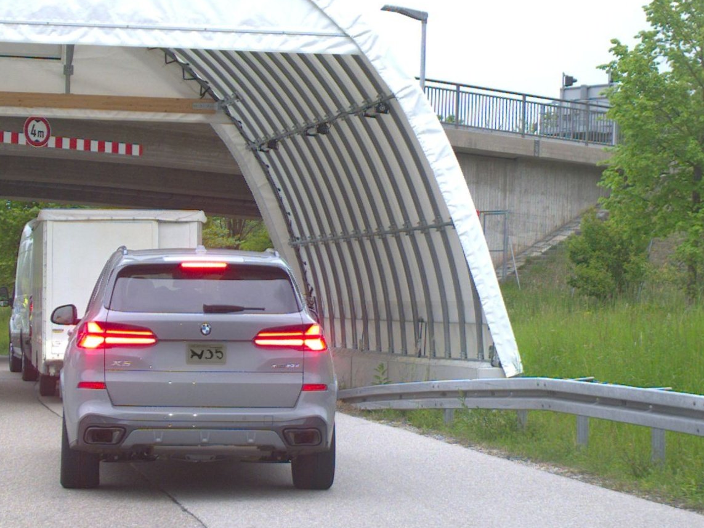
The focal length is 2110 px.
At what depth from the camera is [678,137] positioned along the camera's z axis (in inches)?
1413

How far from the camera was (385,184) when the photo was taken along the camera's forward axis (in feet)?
99.8

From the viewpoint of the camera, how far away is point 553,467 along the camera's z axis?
18.1 m

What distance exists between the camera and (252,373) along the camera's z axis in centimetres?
1432

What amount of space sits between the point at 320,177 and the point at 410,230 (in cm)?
440

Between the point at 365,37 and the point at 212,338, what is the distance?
12184mm

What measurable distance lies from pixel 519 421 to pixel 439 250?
7978 mm

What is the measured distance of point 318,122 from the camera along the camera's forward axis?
106 feet

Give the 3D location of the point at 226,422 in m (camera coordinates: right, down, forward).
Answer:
(-0.85, 1.06, 14.21)

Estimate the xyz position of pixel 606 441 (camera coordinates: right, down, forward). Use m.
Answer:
(2.30, 1.59, 19.15)

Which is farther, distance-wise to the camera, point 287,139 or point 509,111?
point 509,111

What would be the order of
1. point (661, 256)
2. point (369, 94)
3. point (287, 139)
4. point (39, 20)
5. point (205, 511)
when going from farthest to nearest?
point (661, 256) → point (287, 139) → point (369, 94) → point (39, 20) → point (205, 511)

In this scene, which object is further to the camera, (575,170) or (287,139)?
(575,170)

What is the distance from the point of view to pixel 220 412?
14332mm

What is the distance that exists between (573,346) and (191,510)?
1407 centimetres

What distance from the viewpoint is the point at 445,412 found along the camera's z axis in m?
23.4

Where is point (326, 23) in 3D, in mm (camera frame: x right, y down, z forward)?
(-311, -2920, 25892)

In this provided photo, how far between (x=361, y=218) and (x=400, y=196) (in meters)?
2.43

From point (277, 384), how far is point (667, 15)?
23.6 metres

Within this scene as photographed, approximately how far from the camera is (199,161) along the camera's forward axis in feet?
169

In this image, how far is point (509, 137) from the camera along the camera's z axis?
5532 cm

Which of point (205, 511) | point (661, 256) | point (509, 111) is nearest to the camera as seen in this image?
point (205, 511)

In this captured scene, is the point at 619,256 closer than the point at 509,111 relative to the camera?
Yes
